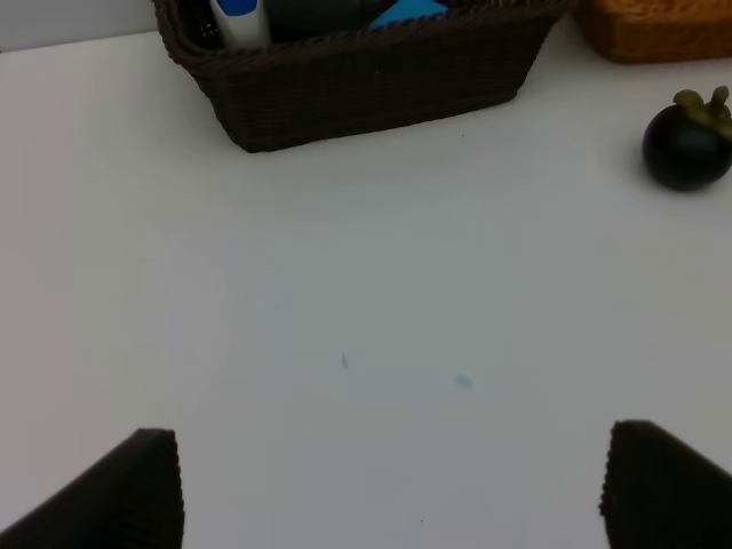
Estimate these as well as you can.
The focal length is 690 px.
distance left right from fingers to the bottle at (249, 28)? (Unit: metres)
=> left 0.087 m
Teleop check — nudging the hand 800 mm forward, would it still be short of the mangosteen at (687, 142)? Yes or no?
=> no
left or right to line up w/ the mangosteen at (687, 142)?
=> right
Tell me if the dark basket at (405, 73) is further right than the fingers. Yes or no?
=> yes
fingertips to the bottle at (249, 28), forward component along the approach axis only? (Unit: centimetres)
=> approx. 41.8 cm
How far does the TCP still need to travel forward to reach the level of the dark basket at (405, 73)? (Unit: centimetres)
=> approx. 40.3 cm
